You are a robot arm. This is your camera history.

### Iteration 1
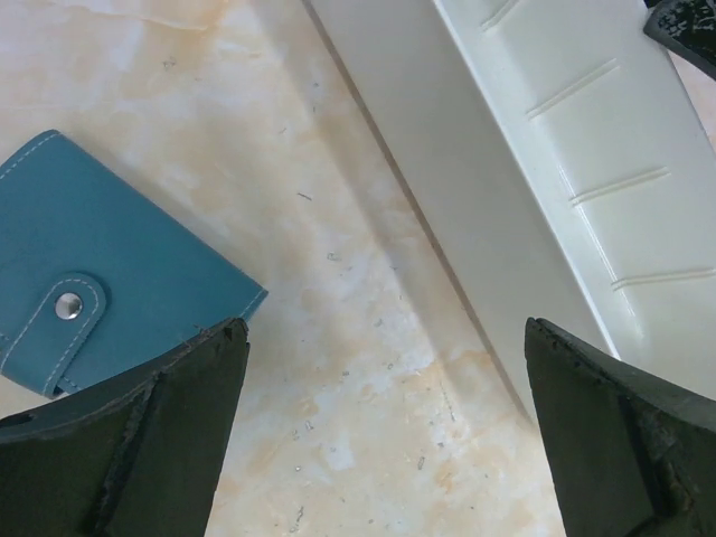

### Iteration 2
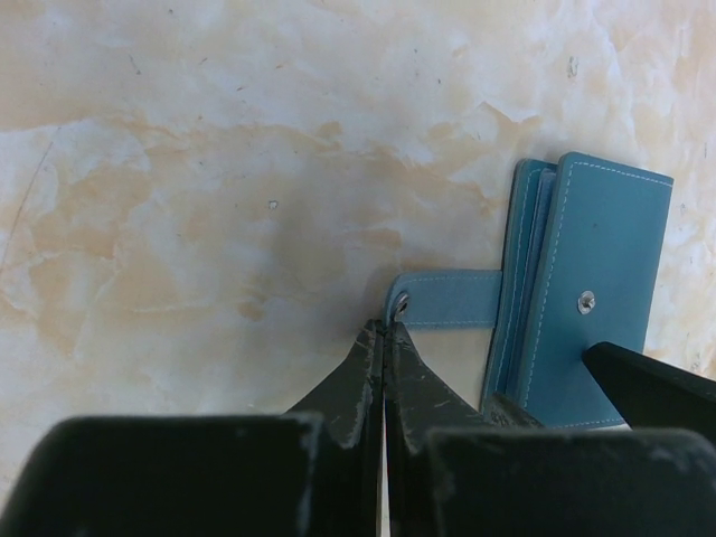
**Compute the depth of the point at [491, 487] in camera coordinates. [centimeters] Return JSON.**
{"value_cm": 3.0}

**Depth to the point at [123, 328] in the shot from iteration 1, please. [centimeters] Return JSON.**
{"value_cm": 18.5}

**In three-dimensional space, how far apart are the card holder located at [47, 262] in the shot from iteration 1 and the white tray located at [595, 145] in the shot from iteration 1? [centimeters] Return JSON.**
{"value_cm": 24.5}

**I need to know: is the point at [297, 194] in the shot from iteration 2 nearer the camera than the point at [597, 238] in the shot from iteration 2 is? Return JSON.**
{"value": true}

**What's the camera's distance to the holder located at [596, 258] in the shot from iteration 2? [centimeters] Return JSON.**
{"value_cm": 17.4}

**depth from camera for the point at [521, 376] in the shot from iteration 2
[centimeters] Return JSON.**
{"value_cm": 17.1}

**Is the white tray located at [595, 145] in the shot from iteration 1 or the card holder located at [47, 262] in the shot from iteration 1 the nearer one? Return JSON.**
{"value": "card holder"}

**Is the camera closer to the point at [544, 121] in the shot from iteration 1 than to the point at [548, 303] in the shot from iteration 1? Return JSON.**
{"value": false}

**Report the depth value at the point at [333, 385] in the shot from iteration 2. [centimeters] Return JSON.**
{"value_cm": 9.3}

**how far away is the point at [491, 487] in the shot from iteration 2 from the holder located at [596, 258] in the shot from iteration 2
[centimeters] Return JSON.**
{"value_cm": 16.5}

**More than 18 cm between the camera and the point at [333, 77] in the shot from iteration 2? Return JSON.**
{"value": false}

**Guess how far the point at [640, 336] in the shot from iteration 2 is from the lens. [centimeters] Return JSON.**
{"value_cm": 19.3}

